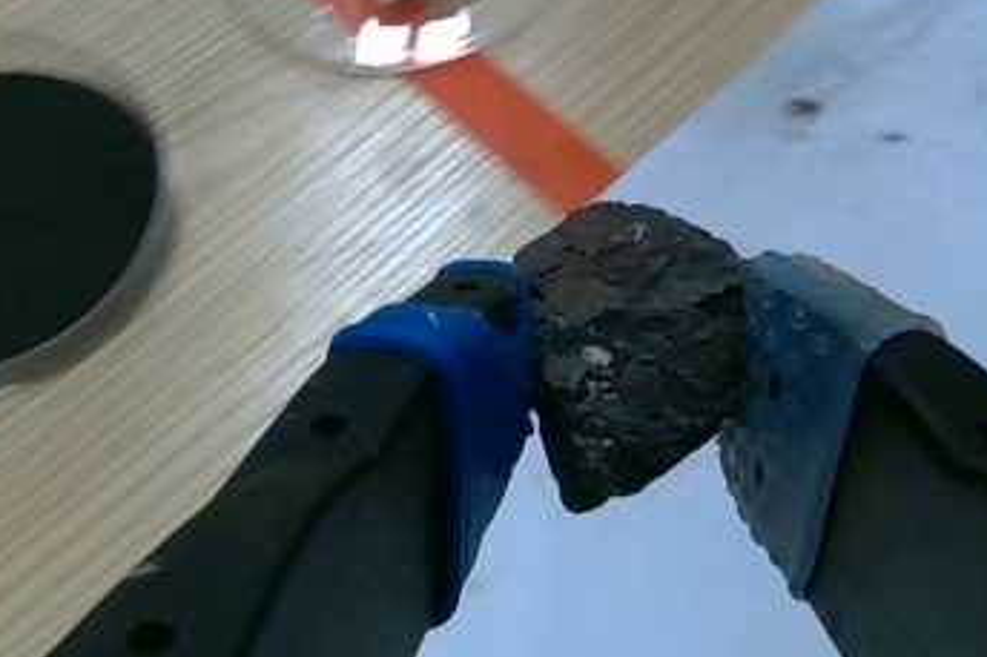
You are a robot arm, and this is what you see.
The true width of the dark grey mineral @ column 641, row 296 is 26 mm.
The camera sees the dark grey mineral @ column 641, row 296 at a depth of 136 mm.
